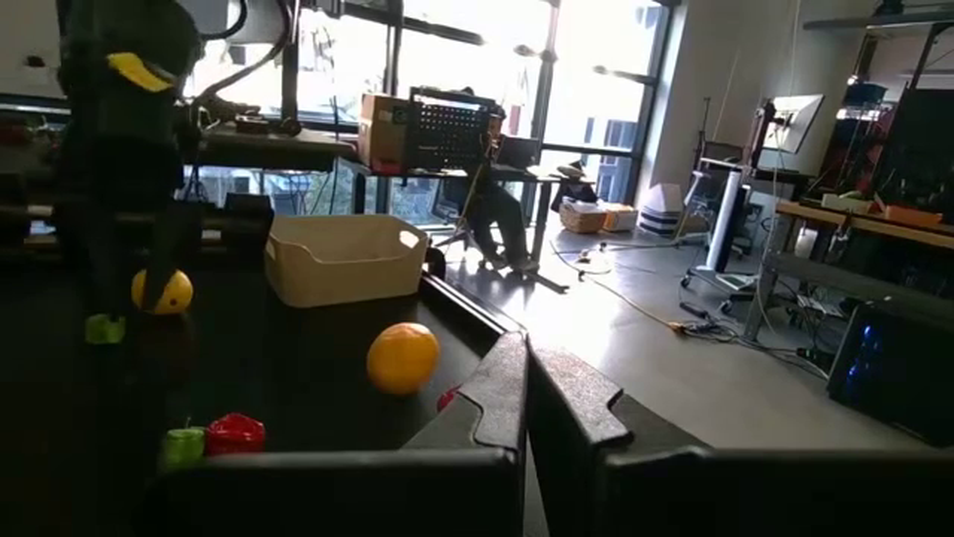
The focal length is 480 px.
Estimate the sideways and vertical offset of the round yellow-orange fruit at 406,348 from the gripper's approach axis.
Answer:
7.8cm left, then 14.7cm down
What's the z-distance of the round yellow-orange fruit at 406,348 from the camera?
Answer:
around 40.2cm
